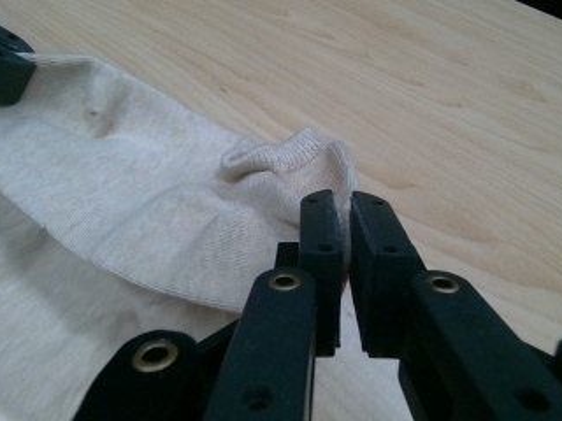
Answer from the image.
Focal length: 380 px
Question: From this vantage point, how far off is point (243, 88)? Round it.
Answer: 26 cm

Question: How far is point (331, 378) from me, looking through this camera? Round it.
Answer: 15 cm

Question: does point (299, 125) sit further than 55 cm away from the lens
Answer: No

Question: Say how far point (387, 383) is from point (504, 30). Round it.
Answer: 36 cm

